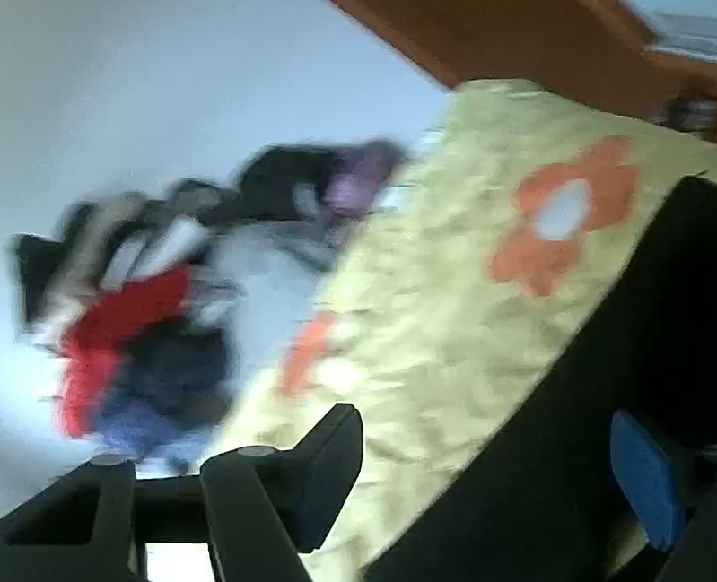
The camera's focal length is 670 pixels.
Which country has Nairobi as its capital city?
Nairobi is the capital city of Kenya.
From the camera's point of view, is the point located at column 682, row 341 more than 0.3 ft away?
yes
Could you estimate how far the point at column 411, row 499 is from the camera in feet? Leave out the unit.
1.0
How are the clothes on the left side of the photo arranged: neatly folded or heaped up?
Heaped up messily
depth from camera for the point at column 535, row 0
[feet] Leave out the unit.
7.2
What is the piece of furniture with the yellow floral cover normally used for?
Sleeping or resting
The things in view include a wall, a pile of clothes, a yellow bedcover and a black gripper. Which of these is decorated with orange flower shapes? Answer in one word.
Bedcover
